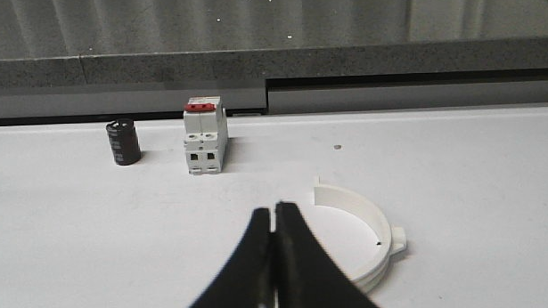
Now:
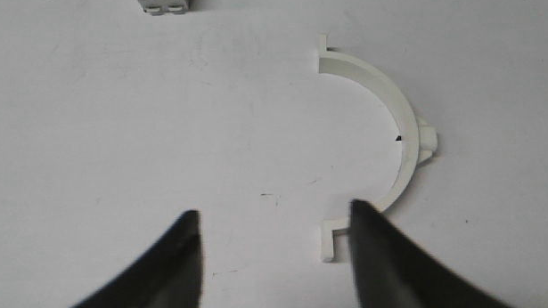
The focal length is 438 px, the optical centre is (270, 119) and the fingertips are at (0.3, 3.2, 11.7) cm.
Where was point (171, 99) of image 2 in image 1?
[201, 220]
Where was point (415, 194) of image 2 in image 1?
[394, 279]
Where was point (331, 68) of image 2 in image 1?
[324, 197]
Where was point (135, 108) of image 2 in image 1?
[173, 225]
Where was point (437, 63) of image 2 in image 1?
[405, 200]
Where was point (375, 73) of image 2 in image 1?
[356, 196]
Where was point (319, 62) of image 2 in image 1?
[315, 196]
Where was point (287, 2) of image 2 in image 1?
[292, 167]
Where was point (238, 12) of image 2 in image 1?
[256, 173]
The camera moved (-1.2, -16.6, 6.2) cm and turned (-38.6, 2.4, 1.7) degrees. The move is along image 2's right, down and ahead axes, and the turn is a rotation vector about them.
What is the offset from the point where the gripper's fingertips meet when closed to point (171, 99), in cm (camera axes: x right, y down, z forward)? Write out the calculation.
In image 1: (201, 220)
Lens distortion: small
Without the rotation = (201, 220) rotated by (38.6, -2.4, -1.7) degrees = (174, -89)
Shift in y = -89 - 99 = -188 px
Pixels from centre = -89 - 119 = -208 px
Depth = (focal length · move down - pixels from centre · move ahead) / shift = (438 · (-16.6) - (-208) · 6.2) / (-188) = (-7270.8 - (-1289.6)) / (-188) = -5981.2 / (-188) = 31.8 cm
Right of the camera = (x - centre x) · depth / focal length = (171 - 270) · 31.8 / 438 = -7.2 cm
Down from the camera = (y - centre y) · depth / focal length = (99 - 119) · 31.8 / 438 = -1.5 cm
From the fingertips = (right, down, depth) - fingertips = (-7.2, -1.5, 31.8) - (0.3, 3.2, 11.7) = (-7.5, -4.7, 20.1) cm
Between the fingers? no
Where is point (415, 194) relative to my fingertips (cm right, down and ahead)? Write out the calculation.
In image 1: (394, 279)
Lens distortion: small
Without the rotation = (394, 279) rotated by (38.6, -2.4, -1.7) degrees = (373, -31)
Shift in y = -31 - 194 = -225 px
Pixels from centre = -31 - 119 = -150 px
Depth = (focal length · move down - pixels from centre · move ahead) / shift = (438 · (-16.6) - (-150) · 6.2) / (-225) = (-7270.8 - (-930)) / (-225) = -6340.8 / (-225) = 28.2 cm
Right of the camera = (x - centre x) · depth / focal length = (415 - 270) · 28.2 / 438 = 9.3 cm
Down from the camera = (y - centre y) · depth / focal length = (194 - 119) · 28.2 / 438 = 4.8 cm
From the fingertips = (right, down, depth) - fingertips = (9.3, 4.8, 28.2) - (0.3, 3.2, 11.7) = (9.0, 1.6, 16.5) cm
Between the fingers? no
